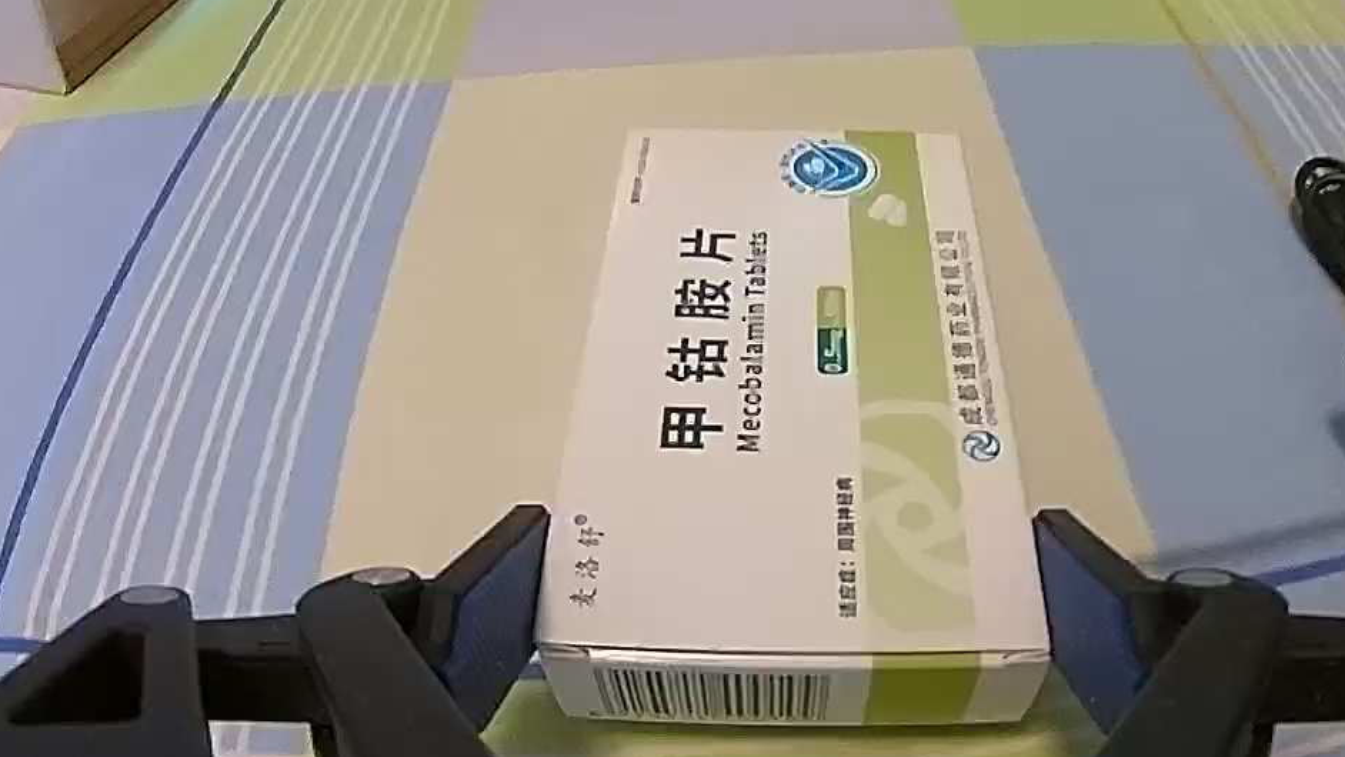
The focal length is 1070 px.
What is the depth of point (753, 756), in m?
0.151
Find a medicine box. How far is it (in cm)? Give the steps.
Position in the image: (803, 404)
Edge pixels: (567, 425), (1013, 425)
Span in pixels = 1013 - 567 = 446 px
Actual span ≈ 6.5 cm
Distance from the camera = focal length * actual span / span in pixels = 1070 * 6.5 / 446 = 15.6 cm
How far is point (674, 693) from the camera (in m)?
0.132
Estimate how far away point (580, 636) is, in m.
0.127
